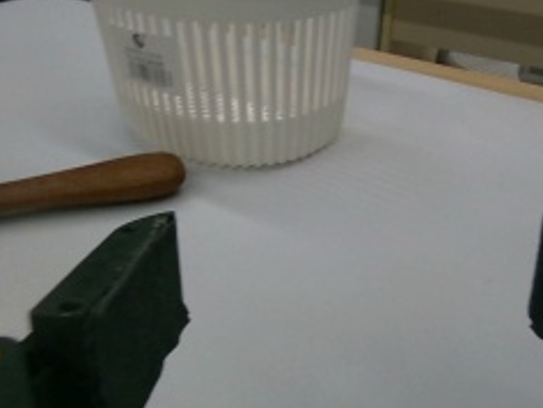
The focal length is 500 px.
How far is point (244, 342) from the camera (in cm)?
18.4
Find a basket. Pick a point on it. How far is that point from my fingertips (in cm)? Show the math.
Where the fingertips would meet: at (352, 239), depth ≈ 11.2 cm
Basket: at (227, 12), depth ≈ 22.8 cm
Ahead = object depth - fingertip depth = 22.8 - 11.2 = 11.6 cm
Right of the fingertips ≈ -4.8 cm
Down from the fingertips ≈ -9.7 cm
Distance = √(ahead² + right² + down²) = √(11.6² + (-4.8)² + (-9.7)²) = 15.9 cm
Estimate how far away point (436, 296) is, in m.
0.206
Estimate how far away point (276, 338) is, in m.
0.186
